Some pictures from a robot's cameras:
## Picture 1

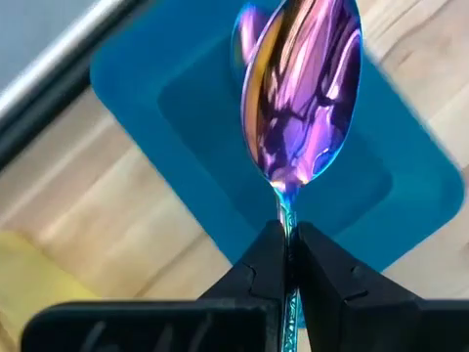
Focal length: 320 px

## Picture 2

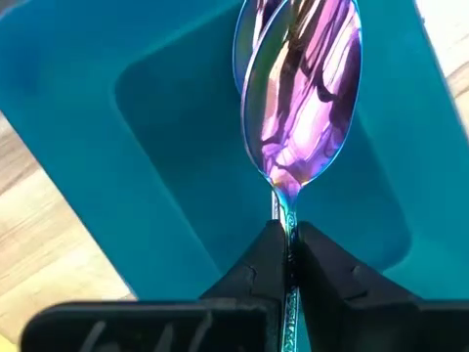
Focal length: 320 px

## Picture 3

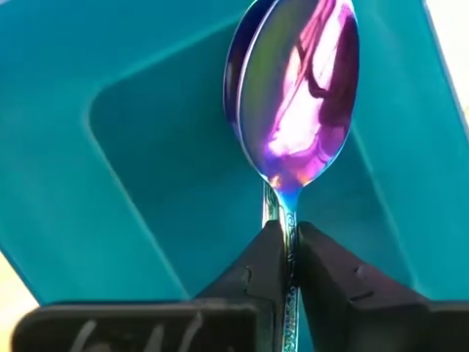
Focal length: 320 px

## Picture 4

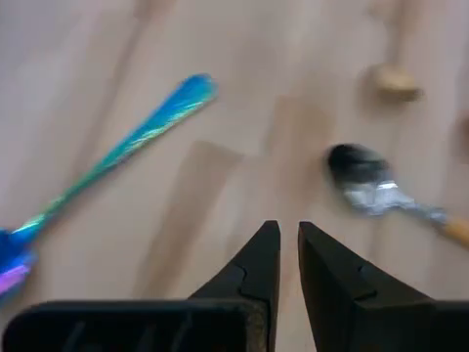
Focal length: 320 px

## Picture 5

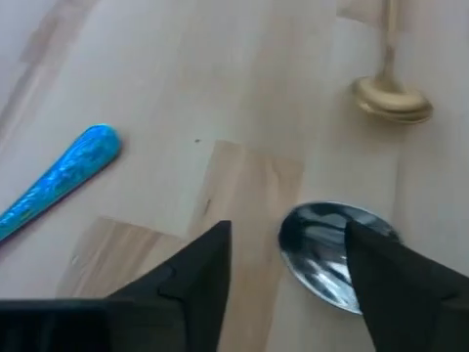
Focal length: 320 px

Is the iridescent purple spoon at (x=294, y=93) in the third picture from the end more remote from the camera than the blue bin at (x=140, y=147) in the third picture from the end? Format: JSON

{"answer": false}

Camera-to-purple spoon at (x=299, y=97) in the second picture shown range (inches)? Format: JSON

{"answer_in": 3.9}

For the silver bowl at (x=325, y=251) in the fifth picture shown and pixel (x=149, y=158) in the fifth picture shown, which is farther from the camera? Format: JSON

{"answer": "pixel (x=149, y=158) in the fifth picture shown"}

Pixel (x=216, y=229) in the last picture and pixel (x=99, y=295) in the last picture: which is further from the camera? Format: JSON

{"answer": "pixel (x=99, y=295) in the last picture"}

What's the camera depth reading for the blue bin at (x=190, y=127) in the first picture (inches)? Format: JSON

{"answer_in": 9.2}

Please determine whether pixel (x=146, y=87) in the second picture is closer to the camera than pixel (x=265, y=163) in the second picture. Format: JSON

{"answer": false}

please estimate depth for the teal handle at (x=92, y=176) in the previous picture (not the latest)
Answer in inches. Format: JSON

{"answer_in": 7.7}

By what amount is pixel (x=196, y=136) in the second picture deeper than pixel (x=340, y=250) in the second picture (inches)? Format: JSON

{"answer_in": 3.3}

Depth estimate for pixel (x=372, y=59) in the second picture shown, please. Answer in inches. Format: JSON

{"answer_in": 4.9}

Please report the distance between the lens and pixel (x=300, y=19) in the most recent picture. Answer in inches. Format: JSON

{"answer_in": 6.9}

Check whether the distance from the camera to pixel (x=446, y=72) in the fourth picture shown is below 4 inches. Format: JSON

{"answer": false}

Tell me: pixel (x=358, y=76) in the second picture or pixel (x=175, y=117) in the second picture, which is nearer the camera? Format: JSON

{"answer": "pixel (x=358, y=76) in the second picture"}

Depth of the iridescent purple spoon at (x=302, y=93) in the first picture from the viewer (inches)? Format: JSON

{"answer_in": 3.9}

